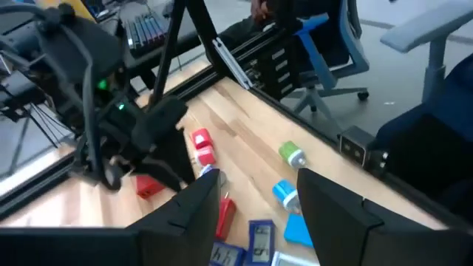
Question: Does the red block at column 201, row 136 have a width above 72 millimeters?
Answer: no

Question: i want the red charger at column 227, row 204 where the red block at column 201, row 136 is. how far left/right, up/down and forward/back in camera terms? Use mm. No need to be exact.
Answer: left by 57, up by 102 and forward by 121

